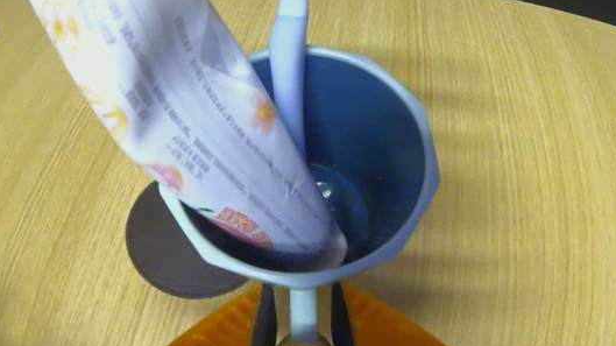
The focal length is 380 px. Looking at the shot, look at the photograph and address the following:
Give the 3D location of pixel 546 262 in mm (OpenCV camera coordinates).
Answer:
(152, 71, 199)

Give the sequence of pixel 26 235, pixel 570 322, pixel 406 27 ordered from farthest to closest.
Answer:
pixel 406 27 > pixel 26 235 > pixel 570 322

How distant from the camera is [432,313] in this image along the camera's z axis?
19.3 centimetres

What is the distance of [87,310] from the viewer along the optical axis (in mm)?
200

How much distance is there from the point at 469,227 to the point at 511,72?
0.521ft

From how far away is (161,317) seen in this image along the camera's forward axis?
0.20 metres

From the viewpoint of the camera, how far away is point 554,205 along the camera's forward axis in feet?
0.71

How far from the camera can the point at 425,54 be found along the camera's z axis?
0.28m

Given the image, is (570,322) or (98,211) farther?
(98,211)

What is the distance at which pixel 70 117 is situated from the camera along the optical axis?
0.891 ft

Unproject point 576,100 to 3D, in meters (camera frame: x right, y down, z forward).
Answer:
(0.232, -0.061, 0.254)

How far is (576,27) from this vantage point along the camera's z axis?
0.29 meters

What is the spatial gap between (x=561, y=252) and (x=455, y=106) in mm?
142

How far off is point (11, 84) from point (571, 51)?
0.57 m

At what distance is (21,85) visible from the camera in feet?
0.96

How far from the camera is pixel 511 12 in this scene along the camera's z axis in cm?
30.4

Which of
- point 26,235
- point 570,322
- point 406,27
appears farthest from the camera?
point 406,27

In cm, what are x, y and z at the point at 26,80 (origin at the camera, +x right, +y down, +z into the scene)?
(-29.1, -9.7, 29.3)

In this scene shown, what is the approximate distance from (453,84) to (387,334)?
0.23 m

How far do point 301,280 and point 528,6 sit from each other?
38.8 centimetres

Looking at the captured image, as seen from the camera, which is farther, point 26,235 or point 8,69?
point 8,69

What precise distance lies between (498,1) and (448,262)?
11.82 inches

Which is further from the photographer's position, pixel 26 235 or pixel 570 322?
pixel 26 235
